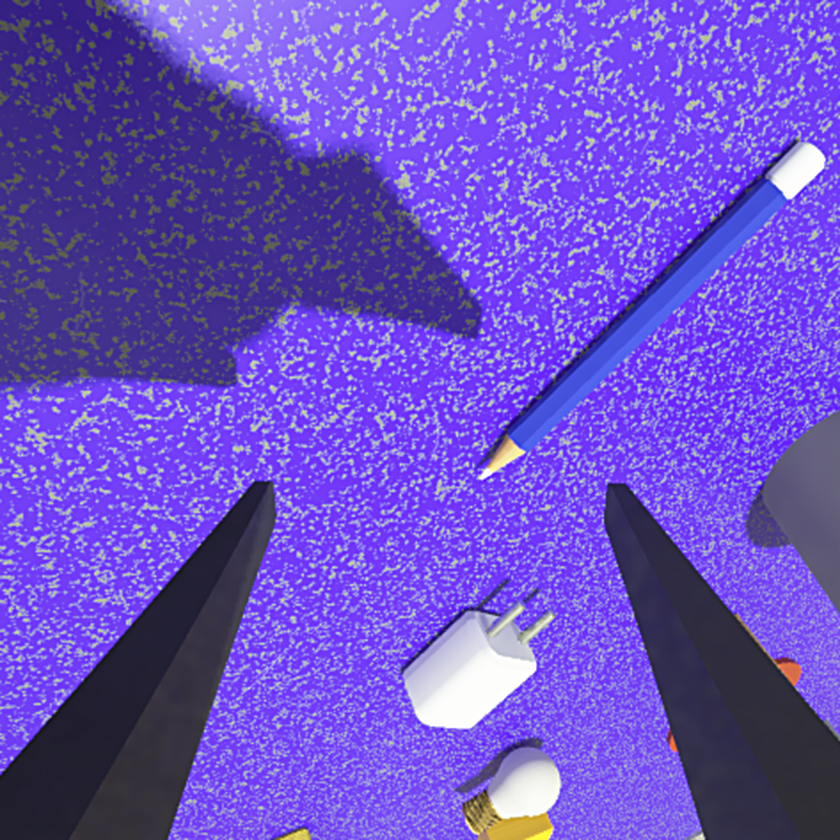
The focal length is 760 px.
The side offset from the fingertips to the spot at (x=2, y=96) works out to 7cm to the left.
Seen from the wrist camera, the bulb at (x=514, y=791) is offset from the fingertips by 3cm to the right.
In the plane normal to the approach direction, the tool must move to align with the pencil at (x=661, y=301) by 6cm to the right and 2cm up.
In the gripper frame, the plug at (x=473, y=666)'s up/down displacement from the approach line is 12cm down.
